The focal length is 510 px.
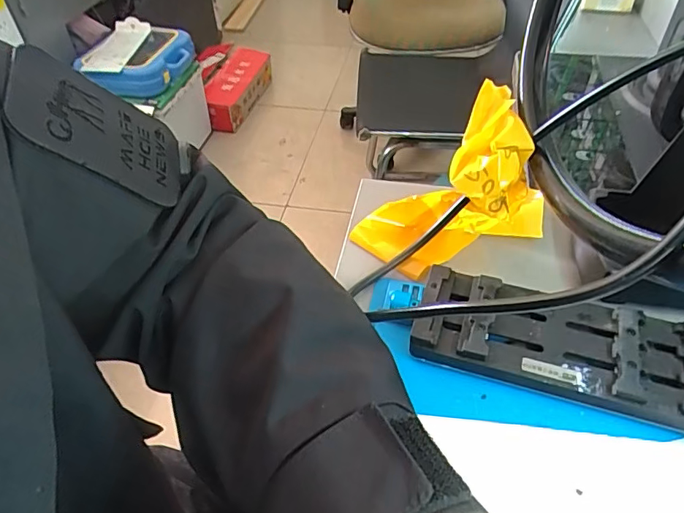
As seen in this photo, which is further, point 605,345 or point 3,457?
point 605,345

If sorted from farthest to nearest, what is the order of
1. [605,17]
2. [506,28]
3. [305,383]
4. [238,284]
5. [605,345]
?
[605,17] > [506,28] > [605,345] > [238,284] > [305,383]

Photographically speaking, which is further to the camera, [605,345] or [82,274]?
[605,345]

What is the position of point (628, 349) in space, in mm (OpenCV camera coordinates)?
(152, 49, 270)

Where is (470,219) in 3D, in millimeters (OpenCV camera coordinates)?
(88, -25, 351)

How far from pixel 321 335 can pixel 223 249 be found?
77mm

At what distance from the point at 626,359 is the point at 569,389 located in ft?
0.111

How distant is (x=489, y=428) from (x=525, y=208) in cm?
17.4

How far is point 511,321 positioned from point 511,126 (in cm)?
11.2

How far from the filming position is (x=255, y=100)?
71.72 inches

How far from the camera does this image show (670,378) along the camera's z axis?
0.867 feet

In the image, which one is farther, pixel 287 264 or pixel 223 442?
pixel 287 264

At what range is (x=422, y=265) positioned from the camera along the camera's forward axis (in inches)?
13.56

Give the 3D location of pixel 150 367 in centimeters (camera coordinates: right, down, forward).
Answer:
(-10.6, 6.1, 28.5)

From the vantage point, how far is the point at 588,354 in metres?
0.277

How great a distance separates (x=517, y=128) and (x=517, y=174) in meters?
0.026

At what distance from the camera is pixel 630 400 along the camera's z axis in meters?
0.257

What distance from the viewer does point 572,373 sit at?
26.8 cm

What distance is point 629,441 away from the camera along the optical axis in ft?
0.834

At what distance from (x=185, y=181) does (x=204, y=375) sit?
107 millimetres

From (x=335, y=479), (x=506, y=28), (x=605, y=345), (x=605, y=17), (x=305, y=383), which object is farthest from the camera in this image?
(x=605, y=17)

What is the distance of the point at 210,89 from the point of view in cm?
168.6

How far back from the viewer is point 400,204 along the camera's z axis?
355 millimetres
